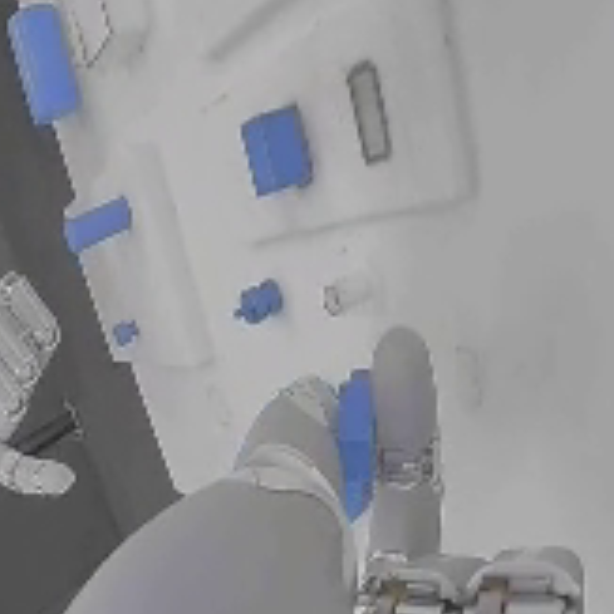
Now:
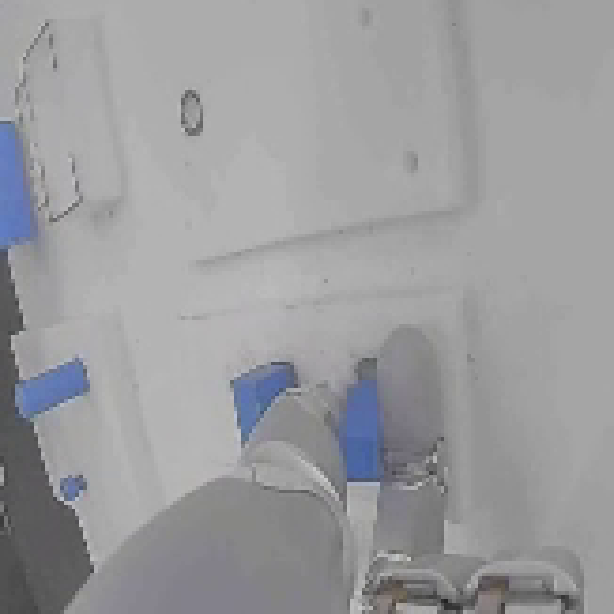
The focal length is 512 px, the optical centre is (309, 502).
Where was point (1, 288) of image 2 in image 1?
[51, 161]
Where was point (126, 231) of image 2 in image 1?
[154, 58]
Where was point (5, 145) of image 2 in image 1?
[46, 25]
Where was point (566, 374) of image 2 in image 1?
[536, 31]
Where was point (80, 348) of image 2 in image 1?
[124, 186]
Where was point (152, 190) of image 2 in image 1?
[173, 9]
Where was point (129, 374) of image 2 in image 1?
[168, 196]
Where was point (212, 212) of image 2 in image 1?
out of view
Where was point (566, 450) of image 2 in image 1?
[549, 107]
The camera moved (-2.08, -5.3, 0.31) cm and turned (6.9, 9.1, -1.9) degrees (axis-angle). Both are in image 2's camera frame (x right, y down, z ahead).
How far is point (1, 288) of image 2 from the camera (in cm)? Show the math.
In image 1: (51, 161)
Lens distortion: too large to triangulate
Estimated depth ≈ 37.6 cm
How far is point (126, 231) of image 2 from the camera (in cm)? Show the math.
In image 1: (154, 58)
Lens distortion: too large to triangulate
Estimated depth ≈ 21.2 cm
